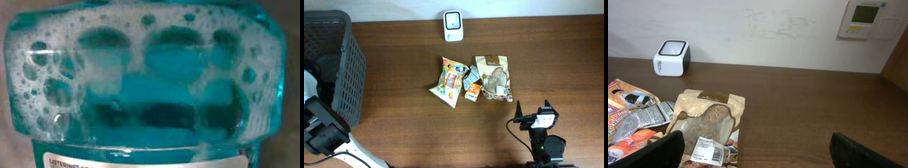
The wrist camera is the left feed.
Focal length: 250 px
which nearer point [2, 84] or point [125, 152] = point [125, 152]
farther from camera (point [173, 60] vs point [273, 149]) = point [273, 149]
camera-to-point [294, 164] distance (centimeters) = 10.5
